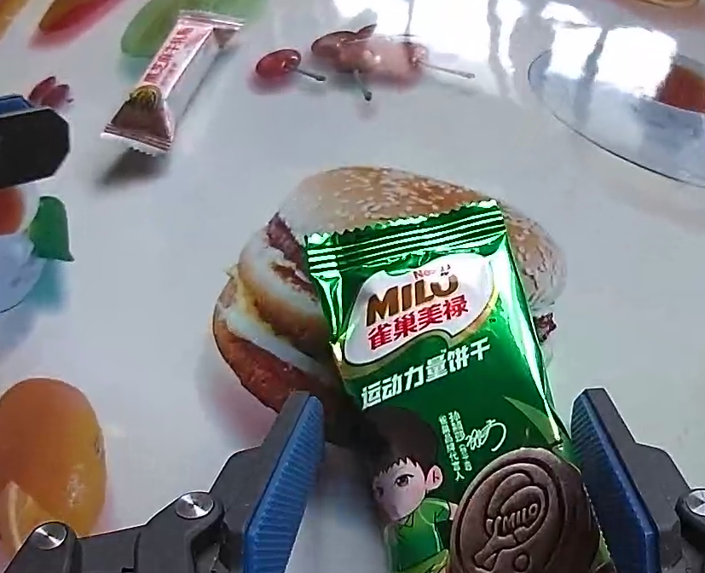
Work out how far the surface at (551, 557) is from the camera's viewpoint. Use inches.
4 inches
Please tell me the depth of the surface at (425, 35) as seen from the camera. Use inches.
7 inches
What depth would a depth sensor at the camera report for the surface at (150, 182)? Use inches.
7 inches
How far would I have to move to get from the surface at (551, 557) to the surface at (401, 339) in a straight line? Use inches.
2 inches
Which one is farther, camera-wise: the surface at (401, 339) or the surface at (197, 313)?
the surface at (197, 313)
